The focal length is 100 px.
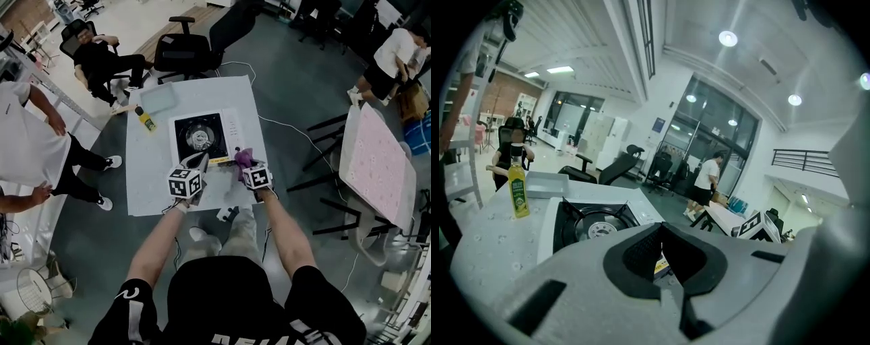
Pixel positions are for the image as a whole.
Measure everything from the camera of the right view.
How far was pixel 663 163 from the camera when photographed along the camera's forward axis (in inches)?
103.76

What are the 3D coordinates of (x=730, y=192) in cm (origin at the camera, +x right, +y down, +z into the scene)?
(310.9, 82.8, 381.9)

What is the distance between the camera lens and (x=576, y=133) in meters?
3.292

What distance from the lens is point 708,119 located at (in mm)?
3335

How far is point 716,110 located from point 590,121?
4.494 m

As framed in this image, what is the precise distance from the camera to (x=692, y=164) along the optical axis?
3.555 m

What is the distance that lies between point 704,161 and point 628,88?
3.596m

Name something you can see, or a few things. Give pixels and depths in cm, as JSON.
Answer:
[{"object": "stove", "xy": [590, 222], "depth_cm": 20.7}]

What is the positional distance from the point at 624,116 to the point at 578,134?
2.124m

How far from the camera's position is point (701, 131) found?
3366mm

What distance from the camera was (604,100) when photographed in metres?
3.131

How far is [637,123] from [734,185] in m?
4.551

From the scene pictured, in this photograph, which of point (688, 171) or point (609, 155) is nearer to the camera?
point (609, 155)

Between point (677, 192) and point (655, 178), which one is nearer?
point (655, 178)

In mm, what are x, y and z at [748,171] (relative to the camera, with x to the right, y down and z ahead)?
(3668, -97, 3337)

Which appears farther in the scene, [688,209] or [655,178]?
[655,178]

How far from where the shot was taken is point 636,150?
113.3 cm

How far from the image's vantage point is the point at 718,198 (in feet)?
10.424
